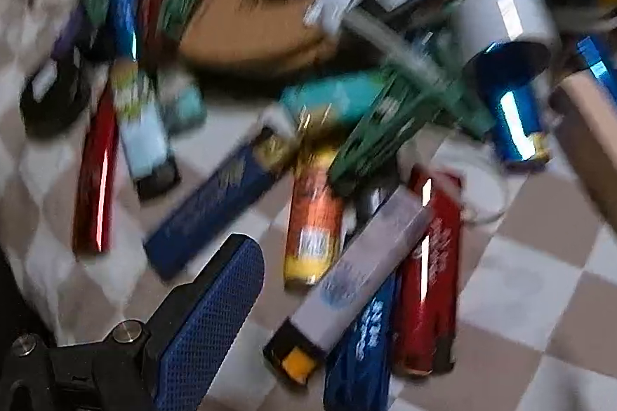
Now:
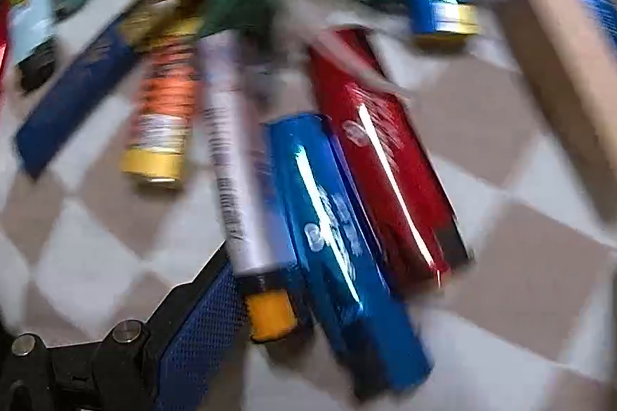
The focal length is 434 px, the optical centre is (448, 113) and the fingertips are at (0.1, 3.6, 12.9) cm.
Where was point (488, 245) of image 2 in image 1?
[569, 307]
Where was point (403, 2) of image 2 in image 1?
[491, 132]
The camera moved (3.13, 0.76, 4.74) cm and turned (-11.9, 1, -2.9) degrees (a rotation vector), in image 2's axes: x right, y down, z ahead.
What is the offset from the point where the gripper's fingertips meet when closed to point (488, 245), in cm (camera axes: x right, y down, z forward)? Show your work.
Same point in image 1: (569, 307)
Lens distortion: too large to triangulate
Estimated depth ≈ 11.8 cm
Right of the camera = (x - centre x) * depth / focal length = (488 - 448) * 11.8 / 434 = 1.1 cm
Down from the camera = (y - centre y) * depth / focal length = (245 - 113) * 11.8 / 434 = 3.6 cm
Offset = (right, down, depth) - fingertips = (1.1, 3.6, 11.8) - (0.1, 3.6, 12.9) = (1.0, 0.0, -1.1) cm
Would closing now pinch that exact spot? yes
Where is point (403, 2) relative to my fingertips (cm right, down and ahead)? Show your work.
Same point in image 1: (491, 132)
Lens distortion: small
With the camera's turn undone = (491, 132) rotated by (11.9, -1, 2.9) degrees = (485, 43)
Shift in x = 485 - 403 = 82 px
Pixels from centre = 485 - 448 = 37 px
Depth = (focal length * move right - pixels from centre * move ahead) / shift = (434 * 3.13 - 37 * 4.74) / 82 = (1358.42 - 175.38) / 82 = 1183.04 / 82 = 14.4 cm
Right of the camera = (x - centre x) * depth / focal length = (403 - 448) * 14.4 / 434 = -1.5 cm
Down from the camera = (y - centre y) * depth / focal length = (2 - 113) * 14.4 / 434 = -3.7 cm
Offset = (right, down, depth) - fingertips = (-1.5, -3.7, 14.4) - (0.1, 3.6, 12.9) = (-1.6, -7.3, 1.5) cm
Would closing now pinch that exact spot? no
